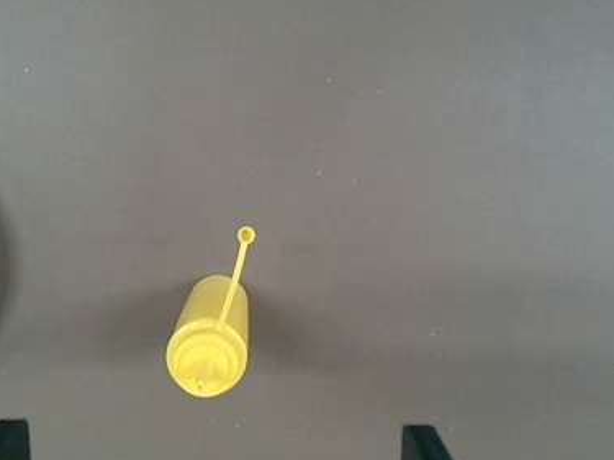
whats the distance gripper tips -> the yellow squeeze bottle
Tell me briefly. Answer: Looks like 20 centimetres.
